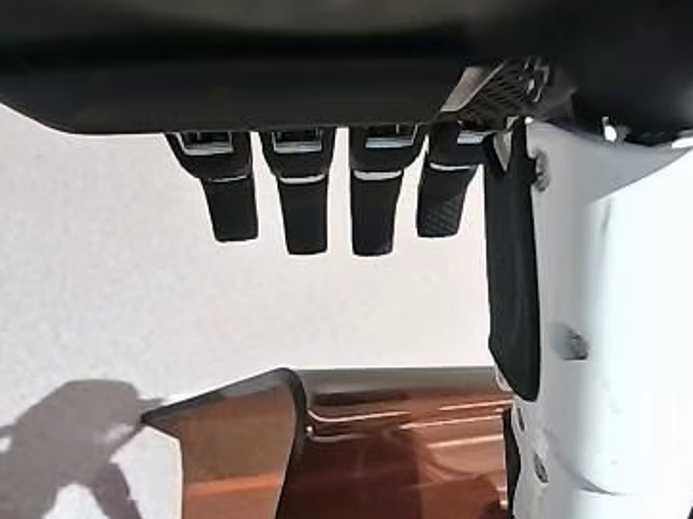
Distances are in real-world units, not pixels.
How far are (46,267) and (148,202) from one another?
13.9 centimetres

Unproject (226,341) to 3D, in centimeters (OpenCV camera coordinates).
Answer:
(-13.5, 9.2, 67.4)

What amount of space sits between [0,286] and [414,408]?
1.458 feet

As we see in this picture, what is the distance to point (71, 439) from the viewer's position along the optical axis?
552 mm

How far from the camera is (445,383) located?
367mm

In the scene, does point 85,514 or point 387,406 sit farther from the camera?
point 85,514

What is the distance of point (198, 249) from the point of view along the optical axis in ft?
2.324

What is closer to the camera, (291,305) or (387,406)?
(387,406)

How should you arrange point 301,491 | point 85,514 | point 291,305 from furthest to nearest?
point 291,305, point 85,514, point 301,491

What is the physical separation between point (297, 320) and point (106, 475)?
273mm

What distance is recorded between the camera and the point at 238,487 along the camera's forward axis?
1.997 feet

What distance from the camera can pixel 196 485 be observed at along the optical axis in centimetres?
58.9

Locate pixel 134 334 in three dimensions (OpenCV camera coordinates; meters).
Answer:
(-0.220, 0.078, 0.626)

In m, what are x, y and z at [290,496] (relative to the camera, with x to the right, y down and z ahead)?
(-0.030, 0.122, 0.307)

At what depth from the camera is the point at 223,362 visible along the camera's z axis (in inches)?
26.03

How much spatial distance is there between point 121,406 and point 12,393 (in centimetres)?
9.6

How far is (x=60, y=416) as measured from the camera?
557 millimetres

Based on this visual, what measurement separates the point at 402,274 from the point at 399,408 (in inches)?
20.33

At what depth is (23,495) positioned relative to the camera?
514 millimetres

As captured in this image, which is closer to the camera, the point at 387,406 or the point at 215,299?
the point at 387,406

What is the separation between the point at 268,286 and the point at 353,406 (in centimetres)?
42.6

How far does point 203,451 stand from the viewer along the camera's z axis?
0.607 metres

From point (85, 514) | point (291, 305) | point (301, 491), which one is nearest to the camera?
point (301, 491)
